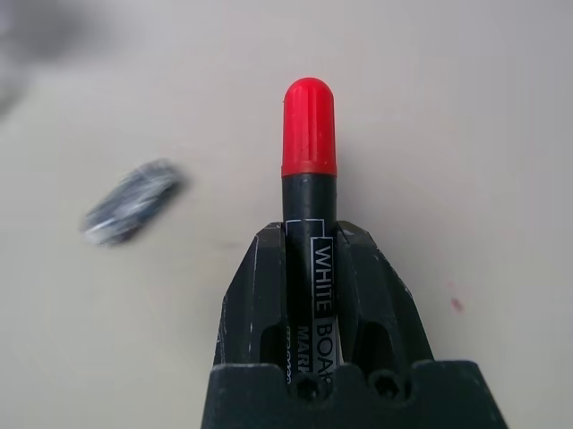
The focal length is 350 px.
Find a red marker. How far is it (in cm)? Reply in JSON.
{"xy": [309, 126], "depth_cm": 11.5}
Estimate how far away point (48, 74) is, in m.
0.18
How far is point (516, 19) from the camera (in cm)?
22.2
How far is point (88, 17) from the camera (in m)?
0.19
